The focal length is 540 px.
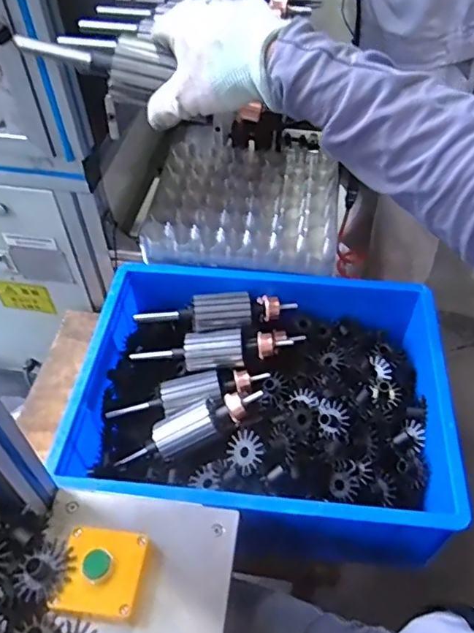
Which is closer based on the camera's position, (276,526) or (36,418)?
(276,526)

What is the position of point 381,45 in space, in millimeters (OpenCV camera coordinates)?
(236, -441, 837)

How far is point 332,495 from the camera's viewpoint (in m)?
0.686

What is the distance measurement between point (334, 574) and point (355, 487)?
14.8cm

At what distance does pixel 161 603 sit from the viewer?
21.41 inches

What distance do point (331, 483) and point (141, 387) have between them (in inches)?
11.99

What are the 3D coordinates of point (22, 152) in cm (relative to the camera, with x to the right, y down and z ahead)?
(-29.9, -22.9, 74.6)

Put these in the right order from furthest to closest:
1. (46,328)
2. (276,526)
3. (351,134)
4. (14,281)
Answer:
1. (46,328)
2. (14,281)
3. (276,526)
4. (351,134)

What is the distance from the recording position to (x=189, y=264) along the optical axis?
0.843m

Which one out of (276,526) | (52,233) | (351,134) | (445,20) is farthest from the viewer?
(52,233)

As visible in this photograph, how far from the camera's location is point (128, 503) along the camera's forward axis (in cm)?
59.3

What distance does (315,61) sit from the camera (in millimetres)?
346

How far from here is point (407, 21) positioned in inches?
29.28

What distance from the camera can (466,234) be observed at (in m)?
0.370

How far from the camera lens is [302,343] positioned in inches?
31.78

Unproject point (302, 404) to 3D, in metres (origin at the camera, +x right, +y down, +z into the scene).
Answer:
(0.088, 0.117, 0.733)

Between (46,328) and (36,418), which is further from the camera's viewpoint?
(46,328)

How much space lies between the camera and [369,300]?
83.0 cm

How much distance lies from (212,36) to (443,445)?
1.773 ft

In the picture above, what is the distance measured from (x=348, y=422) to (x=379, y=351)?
153 millimetres

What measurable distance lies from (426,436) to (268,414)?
212 mm

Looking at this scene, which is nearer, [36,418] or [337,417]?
[337,417]

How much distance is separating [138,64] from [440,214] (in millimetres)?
255
